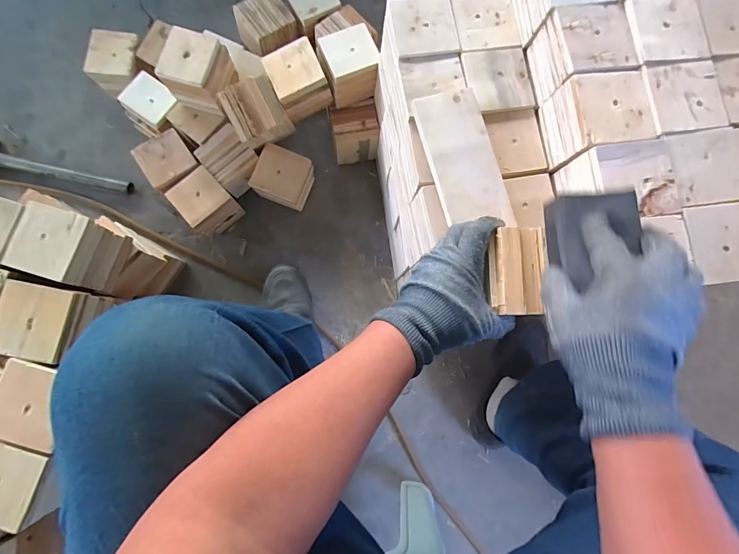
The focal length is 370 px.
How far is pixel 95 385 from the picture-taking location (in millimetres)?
240

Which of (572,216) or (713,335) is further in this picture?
(713,335)

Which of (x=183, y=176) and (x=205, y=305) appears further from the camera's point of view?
(x=183, y=176)

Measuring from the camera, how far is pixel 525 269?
1.265 feet

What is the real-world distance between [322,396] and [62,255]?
1.446 feet

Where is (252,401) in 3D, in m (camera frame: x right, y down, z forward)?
(-0.093, 0.099, 0.292)

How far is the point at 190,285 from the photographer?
0.766 m

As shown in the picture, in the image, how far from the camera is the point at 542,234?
391 millimetres

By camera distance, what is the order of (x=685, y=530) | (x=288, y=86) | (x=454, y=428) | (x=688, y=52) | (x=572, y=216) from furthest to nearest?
(x=454, y=428)
(x=288, y=86)
(x=688, y=52)
(x=572, y=216)
(x=685, y=530)

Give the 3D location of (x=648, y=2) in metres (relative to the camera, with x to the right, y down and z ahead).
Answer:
(0.348, -0.342, 0.460)

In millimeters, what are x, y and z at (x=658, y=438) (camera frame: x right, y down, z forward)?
(202, 113, 257)

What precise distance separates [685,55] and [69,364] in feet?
2.344

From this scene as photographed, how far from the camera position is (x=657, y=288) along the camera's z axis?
280 millimetres

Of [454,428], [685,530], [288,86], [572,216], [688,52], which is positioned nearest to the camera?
[685,530]

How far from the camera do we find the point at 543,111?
0.515m

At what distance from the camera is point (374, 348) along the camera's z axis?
333 mm

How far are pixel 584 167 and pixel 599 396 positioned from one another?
0.300 meters

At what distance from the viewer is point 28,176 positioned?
0.814 metres

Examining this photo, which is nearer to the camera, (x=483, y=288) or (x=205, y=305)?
(x=205, y=305)

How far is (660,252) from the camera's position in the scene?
0.306 m

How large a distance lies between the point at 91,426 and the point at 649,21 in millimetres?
707

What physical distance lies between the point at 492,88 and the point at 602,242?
316mm

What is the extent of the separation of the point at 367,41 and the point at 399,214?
0.319m
